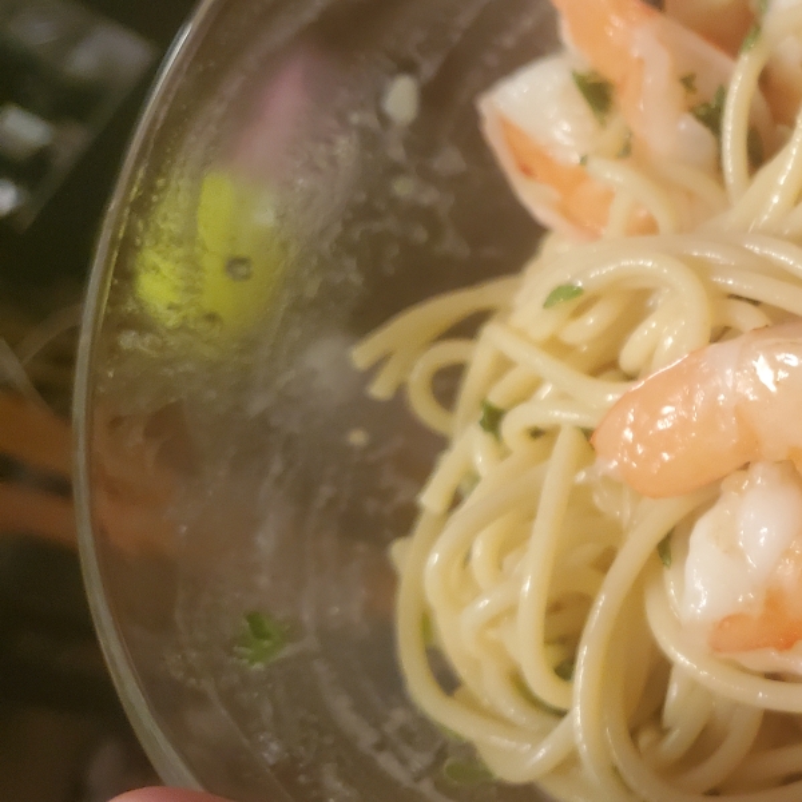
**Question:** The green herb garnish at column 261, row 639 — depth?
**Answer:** Around 21.9 cm.

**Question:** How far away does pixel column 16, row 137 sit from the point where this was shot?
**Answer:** Around 27.8 cm.

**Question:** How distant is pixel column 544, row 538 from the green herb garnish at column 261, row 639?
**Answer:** Around 4.7 cm.

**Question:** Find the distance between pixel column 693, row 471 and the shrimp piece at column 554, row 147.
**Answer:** Around 6.1 cm.

